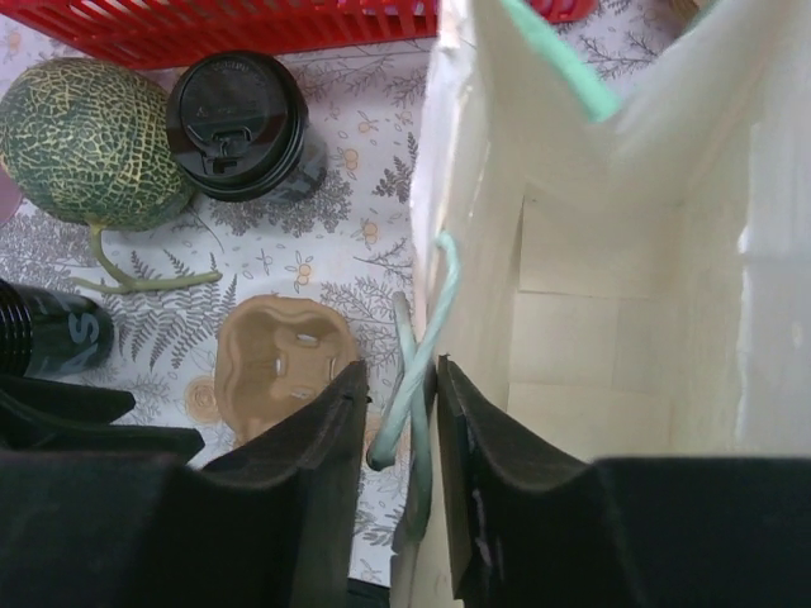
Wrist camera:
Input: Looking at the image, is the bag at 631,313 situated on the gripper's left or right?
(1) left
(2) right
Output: (2) right
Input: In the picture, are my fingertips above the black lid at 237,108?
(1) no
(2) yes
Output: (1) no
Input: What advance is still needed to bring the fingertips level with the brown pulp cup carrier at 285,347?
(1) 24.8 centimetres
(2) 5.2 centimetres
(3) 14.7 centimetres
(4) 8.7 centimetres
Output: (3) 14.7 centimetres
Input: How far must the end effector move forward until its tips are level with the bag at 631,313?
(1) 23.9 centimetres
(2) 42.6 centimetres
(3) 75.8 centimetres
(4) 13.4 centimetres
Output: (4) 13.4 centimetres
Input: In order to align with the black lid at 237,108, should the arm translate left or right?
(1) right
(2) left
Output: (2) left
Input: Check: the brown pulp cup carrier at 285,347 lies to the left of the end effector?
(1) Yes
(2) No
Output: (1) Yes
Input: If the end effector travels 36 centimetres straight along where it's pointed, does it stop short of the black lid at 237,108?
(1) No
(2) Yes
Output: (1) No
